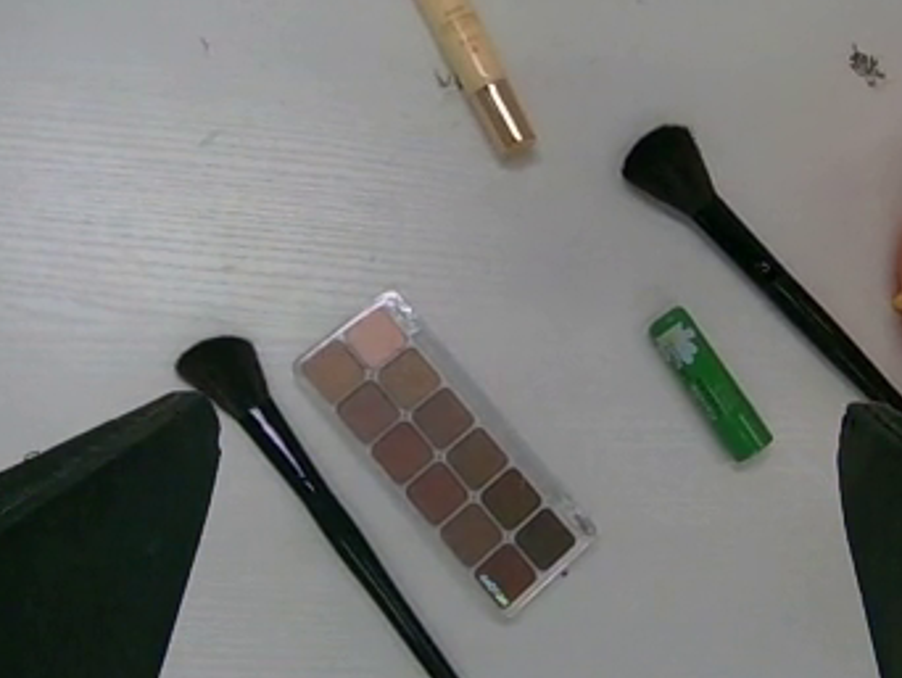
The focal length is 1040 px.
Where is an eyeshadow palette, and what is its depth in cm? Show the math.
Position in the image: (378, 375)
Endpoints: (341, 327), (552, 580)
Span in the image = √((552 - 341)² + (580 - 327)²) = 329 px
Physical span ≈ 13.0 cm
Depth = focal length · physical span / span in the image = 1040 · 13.0 / 329 = 41.1 cm
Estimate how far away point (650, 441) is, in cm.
42.9
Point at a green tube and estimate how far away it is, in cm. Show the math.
Position in the image: (679, 336)
Endpoints: (662, 314), (756, 455)
Span in the image = √((756 - 662)² + (455 - 314)²) = 169 px
Physical span ≈ 6.9 cm
Depth = focal length · physical span / span in the image = 1040 · 6.9 / 169 = 42.5 cm
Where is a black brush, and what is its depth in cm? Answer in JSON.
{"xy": [665, 167], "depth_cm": 43.9}
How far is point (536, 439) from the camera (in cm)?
41.9
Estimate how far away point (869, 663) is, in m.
0.427
